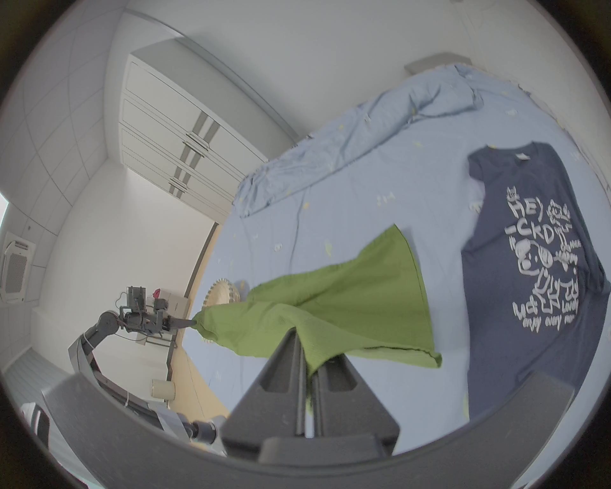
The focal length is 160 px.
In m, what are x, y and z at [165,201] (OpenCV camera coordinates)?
(-2.828, -0.868, 2.683)

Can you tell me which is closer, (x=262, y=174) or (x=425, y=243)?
(x=425, y=243)

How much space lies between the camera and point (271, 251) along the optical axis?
0.628 metres

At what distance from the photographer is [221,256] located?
3.306ft

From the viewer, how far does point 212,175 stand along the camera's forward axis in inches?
57.68

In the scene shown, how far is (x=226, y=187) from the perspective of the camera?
5.314ft

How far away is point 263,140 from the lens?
3.983 ft

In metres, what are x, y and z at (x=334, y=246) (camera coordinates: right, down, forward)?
(0.081, 0.006, 0.437)

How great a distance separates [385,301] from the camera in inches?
11.07

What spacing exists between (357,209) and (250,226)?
63.5 cm

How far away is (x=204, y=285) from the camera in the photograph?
3.242 ft

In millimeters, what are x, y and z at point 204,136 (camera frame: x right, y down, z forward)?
(-819, -877, 1063)

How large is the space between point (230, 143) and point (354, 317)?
4.684 ft

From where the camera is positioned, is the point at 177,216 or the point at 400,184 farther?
the point at 177,216

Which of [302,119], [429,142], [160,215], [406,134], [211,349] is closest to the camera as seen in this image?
[429,142]

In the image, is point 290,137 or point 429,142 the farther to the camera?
point 290,137

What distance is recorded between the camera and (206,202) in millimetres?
1918

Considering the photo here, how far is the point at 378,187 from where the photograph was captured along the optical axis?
1.403 ft

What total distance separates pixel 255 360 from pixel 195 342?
0.589 meters

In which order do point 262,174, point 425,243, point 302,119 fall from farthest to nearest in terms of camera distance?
point 302,119 → point 262,174 → point 425,243

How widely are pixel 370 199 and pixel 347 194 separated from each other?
90 mm

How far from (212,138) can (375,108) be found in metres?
1.216

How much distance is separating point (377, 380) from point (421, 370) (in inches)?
3.11
